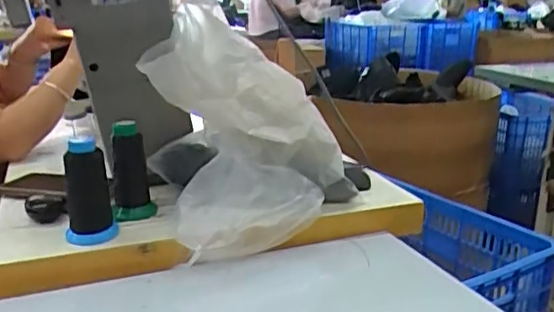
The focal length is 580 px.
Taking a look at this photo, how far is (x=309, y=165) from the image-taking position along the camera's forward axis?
2.509 feet

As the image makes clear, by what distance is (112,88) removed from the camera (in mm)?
823

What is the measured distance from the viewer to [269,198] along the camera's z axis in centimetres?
72.2

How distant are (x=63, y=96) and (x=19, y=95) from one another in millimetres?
238

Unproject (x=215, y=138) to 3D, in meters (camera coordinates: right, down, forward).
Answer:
(-0.083, -0.023, 0.781)

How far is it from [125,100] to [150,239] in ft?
0.788

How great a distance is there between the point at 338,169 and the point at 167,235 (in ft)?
0.898

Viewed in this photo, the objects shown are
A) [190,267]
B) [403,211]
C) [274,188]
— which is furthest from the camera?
[403,211]

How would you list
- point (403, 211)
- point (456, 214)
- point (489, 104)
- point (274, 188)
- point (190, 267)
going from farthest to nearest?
point (489, 104) > point (456, 214) > point (403, 211) > point (274, 188) > point (190, 267)

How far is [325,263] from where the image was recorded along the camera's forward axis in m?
0.759

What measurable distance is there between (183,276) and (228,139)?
0.191 m

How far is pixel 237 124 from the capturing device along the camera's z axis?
78.3 centimetres

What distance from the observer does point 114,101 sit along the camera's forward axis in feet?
2.779

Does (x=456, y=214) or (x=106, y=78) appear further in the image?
(x=456, y=214)

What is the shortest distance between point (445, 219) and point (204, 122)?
2.863 ft

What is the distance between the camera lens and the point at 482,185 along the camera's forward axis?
2327 millimetres

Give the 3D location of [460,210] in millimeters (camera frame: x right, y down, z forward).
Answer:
(453, 134, 1435)

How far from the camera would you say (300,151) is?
74.6 cm

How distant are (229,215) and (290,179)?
0.304 ft

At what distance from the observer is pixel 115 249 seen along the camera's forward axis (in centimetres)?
65.3

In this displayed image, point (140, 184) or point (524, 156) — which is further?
point (524, 156)

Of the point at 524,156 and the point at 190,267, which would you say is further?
the point at 524,156

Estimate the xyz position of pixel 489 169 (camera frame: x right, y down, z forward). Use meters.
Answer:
(0.873, 0.057, 2.379)
